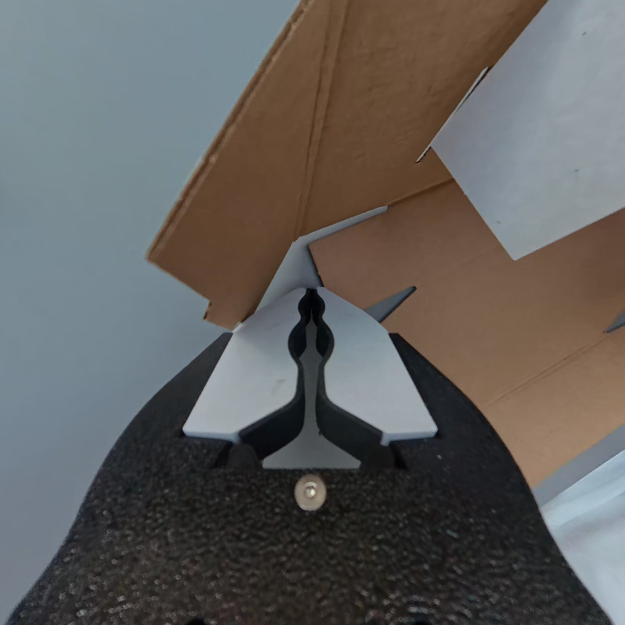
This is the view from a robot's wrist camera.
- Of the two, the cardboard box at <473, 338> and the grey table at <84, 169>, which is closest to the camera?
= grey table
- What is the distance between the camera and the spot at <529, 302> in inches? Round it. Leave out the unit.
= 7
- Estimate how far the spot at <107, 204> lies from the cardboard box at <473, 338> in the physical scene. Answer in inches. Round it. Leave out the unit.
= 9
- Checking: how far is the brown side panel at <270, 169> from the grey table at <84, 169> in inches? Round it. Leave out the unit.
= 4
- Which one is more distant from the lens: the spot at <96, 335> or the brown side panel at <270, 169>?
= spot at <96, 335>
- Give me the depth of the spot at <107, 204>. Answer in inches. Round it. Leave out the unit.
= 5
